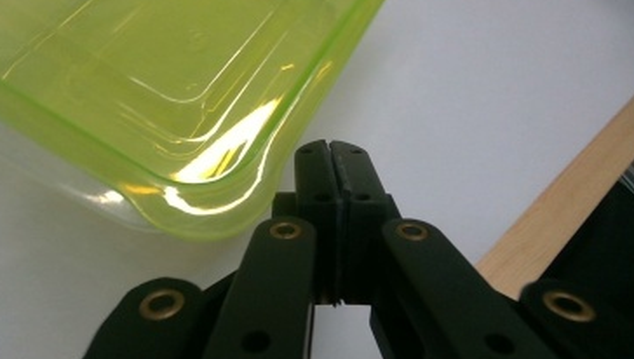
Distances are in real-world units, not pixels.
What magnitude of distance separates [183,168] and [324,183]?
0.202 ft

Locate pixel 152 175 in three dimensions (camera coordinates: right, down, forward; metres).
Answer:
(-0.054, -0.001, 0.121)

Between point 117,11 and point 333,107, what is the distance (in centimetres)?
9.5

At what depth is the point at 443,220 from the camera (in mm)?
162

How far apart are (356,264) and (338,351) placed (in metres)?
0.058

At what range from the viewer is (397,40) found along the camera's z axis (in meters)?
0.190

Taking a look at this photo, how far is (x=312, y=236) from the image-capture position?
0.076m

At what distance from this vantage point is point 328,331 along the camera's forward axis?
0.129 m

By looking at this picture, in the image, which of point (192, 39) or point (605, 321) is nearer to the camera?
point (605, 321)

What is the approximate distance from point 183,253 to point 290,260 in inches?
2.83

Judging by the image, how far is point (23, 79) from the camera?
5.03 inches

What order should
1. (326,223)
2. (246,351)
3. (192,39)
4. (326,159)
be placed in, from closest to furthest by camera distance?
(246,351) → (326,223) → (326,159) → (192,39)

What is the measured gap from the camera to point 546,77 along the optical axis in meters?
0.220

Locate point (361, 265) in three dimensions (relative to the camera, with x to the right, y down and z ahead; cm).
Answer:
(1.0, 1.9, 8.5)

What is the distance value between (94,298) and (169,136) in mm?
59

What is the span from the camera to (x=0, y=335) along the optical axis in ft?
0.327

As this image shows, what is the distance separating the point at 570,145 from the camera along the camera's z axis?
0.679 ft

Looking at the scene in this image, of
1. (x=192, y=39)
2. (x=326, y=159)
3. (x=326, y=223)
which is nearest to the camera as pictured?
(x=326, y=223)

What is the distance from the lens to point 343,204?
8.4cm

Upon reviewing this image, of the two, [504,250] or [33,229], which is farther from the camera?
[504,250]

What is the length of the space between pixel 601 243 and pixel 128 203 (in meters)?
0.374

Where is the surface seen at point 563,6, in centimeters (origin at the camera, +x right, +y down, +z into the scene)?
(16.2, -11.4, 25.5)

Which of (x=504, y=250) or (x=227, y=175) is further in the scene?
(x=504, y=250)
